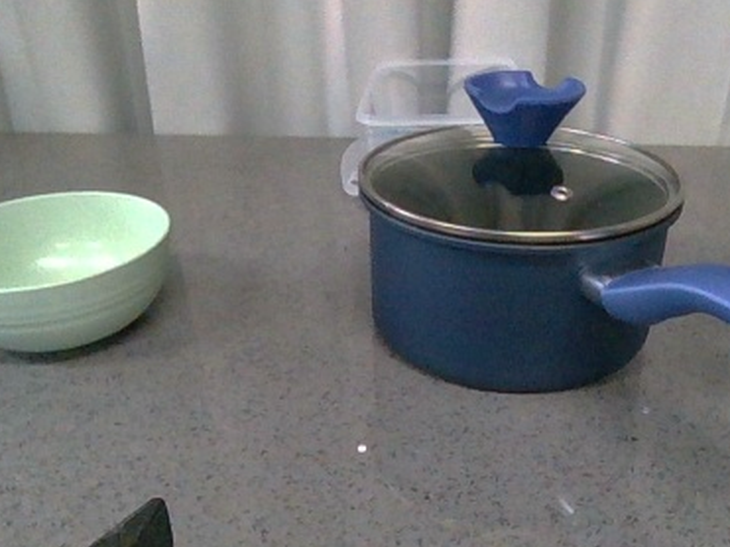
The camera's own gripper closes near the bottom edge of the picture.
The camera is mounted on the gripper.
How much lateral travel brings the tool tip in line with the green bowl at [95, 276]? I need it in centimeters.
17 cm left

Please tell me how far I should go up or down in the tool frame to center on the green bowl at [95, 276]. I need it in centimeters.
9 cm down

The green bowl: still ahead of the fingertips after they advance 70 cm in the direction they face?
no

